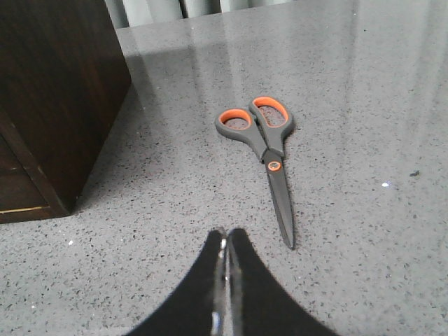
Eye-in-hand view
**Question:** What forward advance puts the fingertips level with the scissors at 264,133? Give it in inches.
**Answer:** 9.0

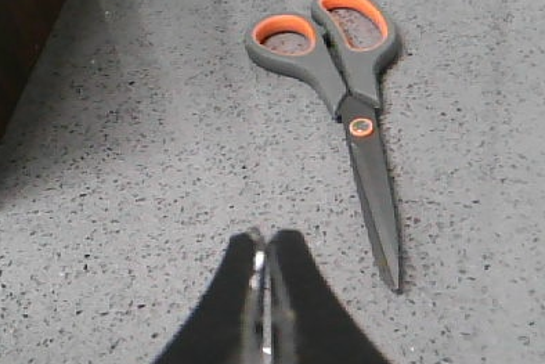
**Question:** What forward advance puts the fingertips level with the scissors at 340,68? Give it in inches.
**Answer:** 9.2

